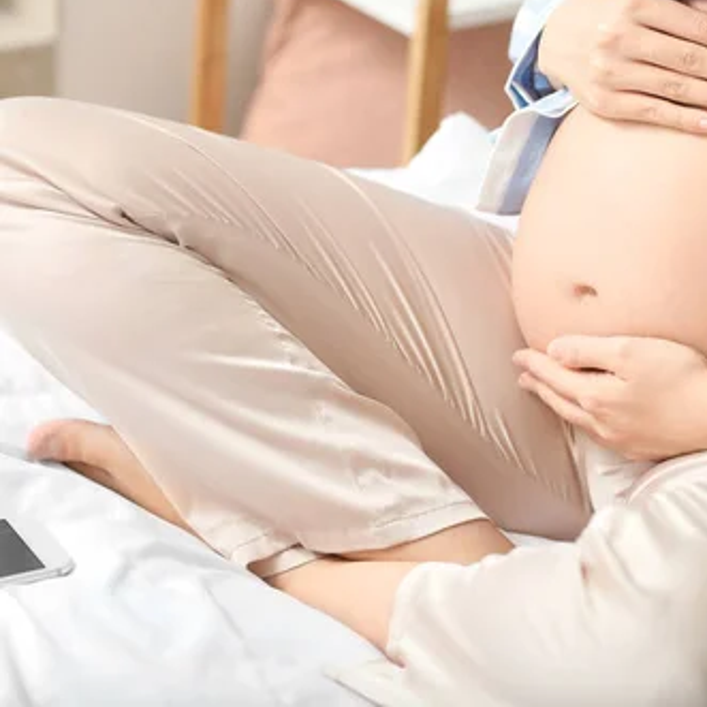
Input: How far from the camera would you say the spot at pixel [16, 528] is? Round it. Don't use digits.
Output: one hundred ninety-one centimetres
Input: For the spot at pixel [321, 351] and the pillow near [357, 80], which is farther from the camera?
Output: the pillow near [357, 80]
Input: Estimate the camera's range to the spot at pixel [479, 325]. Round it. Don't use digits.
Output: two hundred eleven centimetres
